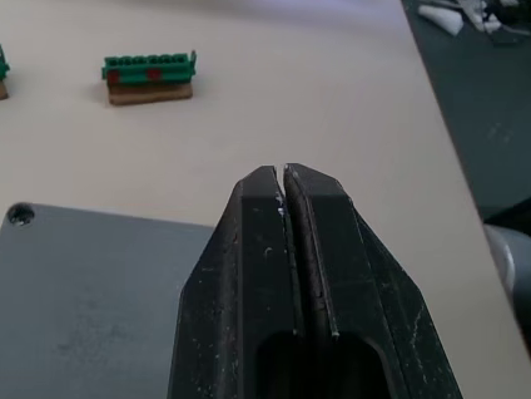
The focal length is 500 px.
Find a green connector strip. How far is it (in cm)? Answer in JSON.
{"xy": [128, 68], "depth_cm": 23.1}
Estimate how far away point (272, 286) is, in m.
0.061
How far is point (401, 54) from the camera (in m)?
0.295
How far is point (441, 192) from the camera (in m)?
0.234
